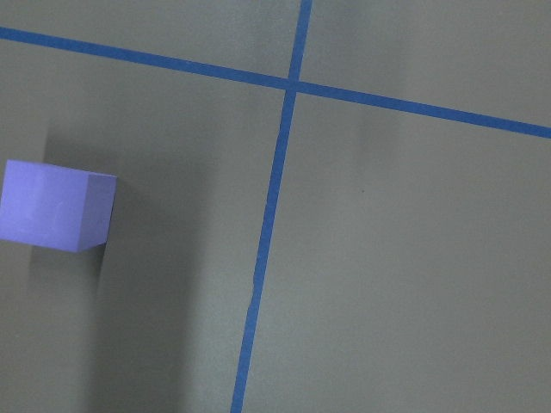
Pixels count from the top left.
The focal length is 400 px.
Report the depth value at point (x=315, y=346).
Options: 7.1 inches | 14.5 inches
-> 14.5 inches
i need the depth for point (x=106, y=381)
Options: 6.4 inches | 14.1 inches | 9.5 inches | 4.3 inches
-> 14.1 inches
How far is point (x=532, y=109) from where the picture was taken?
Options: 7.1 inches | 14.6 inches
-> 14.6 inches
i need the depth for point (x=464, y=87)
Options: 14.4 inches | 4.3 inches | 2.4 inches | 7.9 inches
-> 14.4 inches
Camera-to-point (x=455, y=274) range?
Options: 22.7 inches | 14.7 inches
-> 14.7 inches
